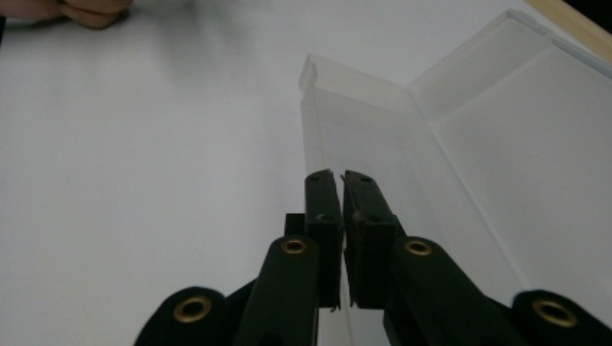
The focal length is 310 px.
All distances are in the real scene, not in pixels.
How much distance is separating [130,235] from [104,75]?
0.474 ft

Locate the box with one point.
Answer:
(347, 136)

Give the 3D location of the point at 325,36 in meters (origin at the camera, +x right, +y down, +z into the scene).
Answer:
(0.018, -0.126, 0.290)

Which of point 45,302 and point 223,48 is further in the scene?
point 223,48

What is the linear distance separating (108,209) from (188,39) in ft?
0.547

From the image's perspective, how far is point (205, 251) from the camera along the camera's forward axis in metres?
0.175

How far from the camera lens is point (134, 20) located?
0.939 feet

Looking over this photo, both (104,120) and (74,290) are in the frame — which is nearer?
(74,290)

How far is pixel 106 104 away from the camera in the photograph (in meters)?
0.229

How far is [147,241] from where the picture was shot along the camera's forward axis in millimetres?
176

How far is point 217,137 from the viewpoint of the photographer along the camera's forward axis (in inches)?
8.59

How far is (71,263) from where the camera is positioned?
16.7cm

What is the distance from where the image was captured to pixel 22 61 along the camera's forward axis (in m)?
0.249

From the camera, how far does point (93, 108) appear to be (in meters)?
0.226

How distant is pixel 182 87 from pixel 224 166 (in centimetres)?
8.4

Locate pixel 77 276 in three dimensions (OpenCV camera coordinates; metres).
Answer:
(-0.120, 0.054, 0.164)

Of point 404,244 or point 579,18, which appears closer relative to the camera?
point 404,244

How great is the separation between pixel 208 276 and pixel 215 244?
1.8 centimetres
